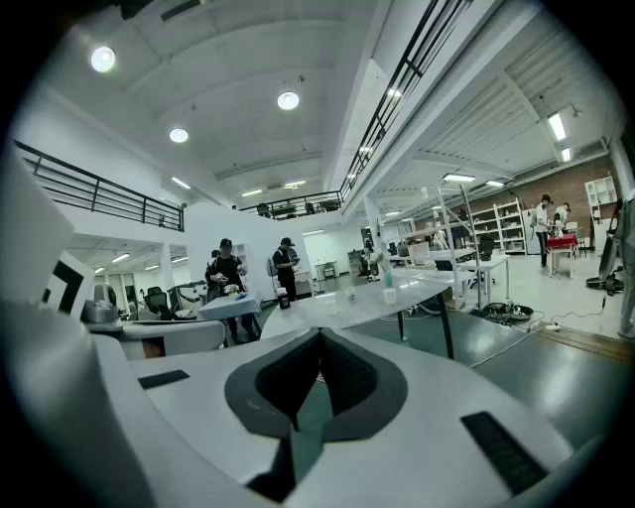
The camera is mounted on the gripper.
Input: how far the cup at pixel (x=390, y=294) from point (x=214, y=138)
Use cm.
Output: 683 cm.
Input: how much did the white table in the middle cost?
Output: can't tell from the photo
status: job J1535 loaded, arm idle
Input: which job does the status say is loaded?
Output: the status says job J1535 is loaded.
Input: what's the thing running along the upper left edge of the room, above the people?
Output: a black metal railing
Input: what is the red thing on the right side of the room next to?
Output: it's next to the people standing over on the right.
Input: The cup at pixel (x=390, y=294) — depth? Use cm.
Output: 77 cm.
